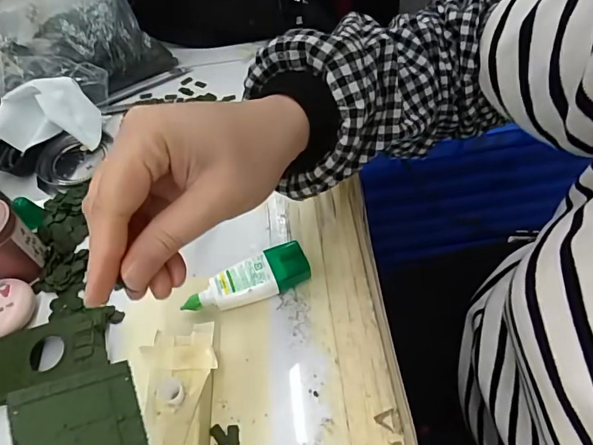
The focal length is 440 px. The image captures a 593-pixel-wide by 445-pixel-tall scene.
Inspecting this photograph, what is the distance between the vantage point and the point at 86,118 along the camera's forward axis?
0.442 meters

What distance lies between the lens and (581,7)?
250 mm

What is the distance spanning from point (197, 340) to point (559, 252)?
221 mm

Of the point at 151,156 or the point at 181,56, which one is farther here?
the point at 181,56

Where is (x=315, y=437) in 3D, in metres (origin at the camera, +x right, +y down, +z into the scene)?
(0.011, 0.137, 0.280)

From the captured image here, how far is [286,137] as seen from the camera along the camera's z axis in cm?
22.7

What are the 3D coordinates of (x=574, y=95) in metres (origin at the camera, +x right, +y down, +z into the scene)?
(0.152, -0.070, 0.253)

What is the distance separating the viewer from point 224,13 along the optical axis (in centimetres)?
52.8

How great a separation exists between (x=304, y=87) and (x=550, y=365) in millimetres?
201

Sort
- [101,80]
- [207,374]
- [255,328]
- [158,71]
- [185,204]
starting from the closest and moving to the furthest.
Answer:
1. [185,204]
2. [207,374]
3. [255,328]
4. [101,80]
5. [158,71]

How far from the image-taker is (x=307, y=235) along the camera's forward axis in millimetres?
357

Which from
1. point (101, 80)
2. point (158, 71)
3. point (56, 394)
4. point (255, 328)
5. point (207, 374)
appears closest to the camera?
point (56, 394)

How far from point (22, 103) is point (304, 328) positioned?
363mm

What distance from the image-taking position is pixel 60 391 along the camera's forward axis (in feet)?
0.539

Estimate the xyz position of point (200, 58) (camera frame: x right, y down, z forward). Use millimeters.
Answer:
(-120, -203, 535)

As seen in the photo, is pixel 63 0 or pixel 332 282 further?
pixel 63 0

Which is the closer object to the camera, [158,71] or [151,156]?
[151,156]

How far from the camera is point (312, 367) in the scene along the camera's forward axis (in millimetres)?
307

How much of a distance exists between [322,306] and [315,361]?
42 mm

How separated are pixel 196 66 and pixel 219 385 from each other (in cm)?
37.9

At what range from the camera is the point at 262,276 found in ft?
1.059

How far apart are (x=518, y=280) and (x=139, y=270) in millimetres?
220

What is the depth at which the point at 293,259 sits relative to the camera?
0.334 metres
